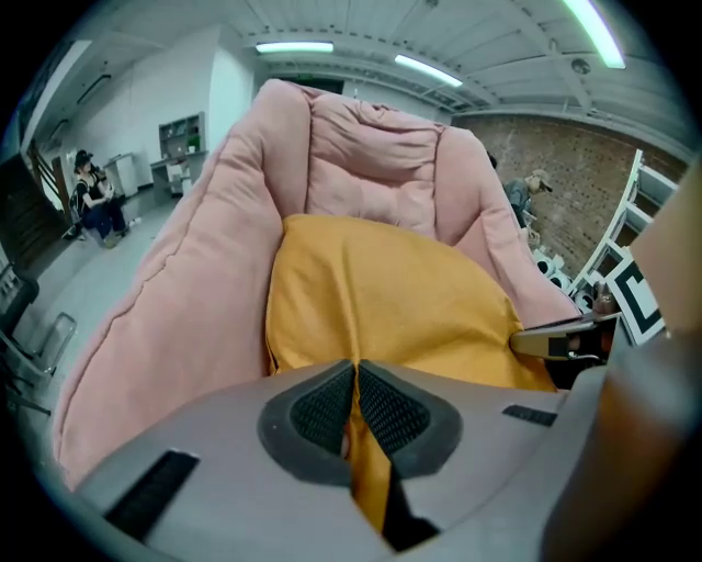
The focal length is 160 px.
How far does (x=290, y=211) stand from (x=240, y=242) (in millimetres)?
161

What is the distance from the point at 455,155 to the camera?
346 mm

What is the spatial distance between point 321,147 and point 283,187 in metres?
0.154

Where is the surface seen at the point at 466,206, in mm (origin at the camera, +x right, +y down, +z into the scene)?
(280, -175, 339)

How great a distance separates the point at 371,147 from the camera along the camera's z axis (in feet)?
1.092

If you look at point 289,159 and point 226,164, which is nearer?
point 226,164

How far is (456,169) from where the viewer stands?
346 millimetres

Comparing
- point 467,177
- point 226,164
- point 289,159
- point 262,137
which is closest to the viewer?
point 226,164

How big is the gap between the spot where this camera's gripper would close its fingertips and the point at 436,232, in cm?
40.2

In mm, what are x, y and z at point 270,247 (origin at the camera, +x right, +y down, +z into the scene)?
(-105, -39, 196)

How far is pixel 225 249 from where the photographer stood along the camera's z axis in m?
0.138

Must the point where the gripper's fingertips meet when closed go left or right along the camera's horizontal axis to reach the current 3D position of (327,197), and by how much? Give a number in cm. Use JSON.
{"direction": "left", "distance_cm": 6.3}

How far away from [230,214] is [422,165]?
457 mm

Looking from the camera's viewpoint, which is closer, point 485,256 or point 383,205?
point 485,256

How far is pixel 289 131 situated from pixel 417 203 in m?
0.336

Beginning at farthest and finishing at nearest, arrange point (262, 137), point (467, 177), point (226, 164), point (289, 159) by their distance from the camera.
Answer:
point (467, 177), point (289, 159), point (262, 137), point (226, 164)

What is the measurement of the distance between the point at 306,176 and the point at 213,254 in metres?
0.272

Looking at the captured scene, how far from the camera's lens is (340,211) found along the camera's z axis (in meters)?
0.351

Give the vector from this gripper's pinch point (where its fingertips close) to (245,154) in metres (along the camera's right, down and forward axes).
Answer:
(-0.174, -0.246, 0.083)

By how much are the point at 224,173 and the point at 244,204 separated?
6.4 cm

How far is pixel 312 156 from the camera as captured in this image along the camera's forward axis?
324 mm

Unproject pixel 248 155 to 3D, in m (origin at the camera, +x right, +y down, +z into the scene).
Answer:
(-0.162, -0.192, 0.197)

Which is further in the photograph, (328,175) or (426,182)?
(426,182)

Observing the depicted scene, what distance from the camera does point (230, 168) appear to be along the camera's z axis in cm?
17.8

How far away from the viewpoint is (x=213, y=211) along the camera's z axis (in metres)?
0.147

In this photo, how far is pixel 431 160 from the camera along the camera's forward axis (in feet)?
1.244
